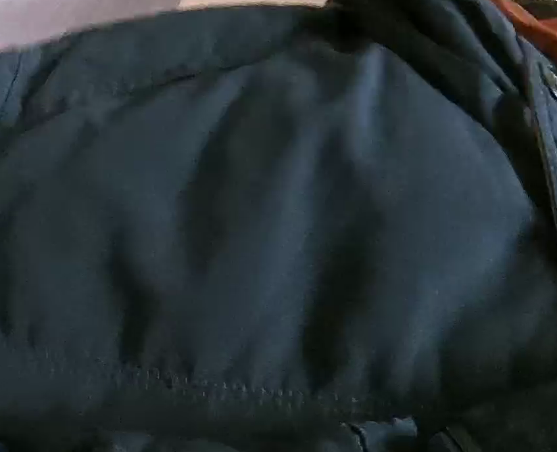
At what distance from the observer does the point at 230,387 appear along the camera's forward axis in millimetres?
95

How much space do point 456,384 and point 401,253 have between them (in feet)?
0.130

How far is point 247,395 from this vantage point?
0.094 meters

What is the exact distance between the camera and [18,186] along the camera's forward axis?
10.6 cm

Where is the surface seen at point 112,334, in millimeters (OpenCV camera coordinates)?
(-41, 27, 96)

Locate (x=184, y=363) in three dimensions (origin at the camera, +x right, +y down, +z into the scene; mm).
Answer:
(-22, 33, 95)

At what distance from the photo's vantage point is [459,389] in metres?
0.103

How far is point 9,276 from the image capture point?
0.095 m

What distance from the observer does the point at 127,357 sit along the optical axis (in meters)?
0.094

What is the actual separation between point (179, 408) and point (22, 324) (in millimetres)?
47

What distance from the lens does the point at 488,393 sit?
10.3 cm

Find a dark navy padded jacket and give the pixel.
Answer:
(218, 237)

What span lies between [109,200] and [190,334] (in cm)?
4.3

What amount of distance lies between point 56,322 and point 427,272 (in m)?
0.100

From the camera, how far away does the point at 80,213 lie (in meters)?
0.104
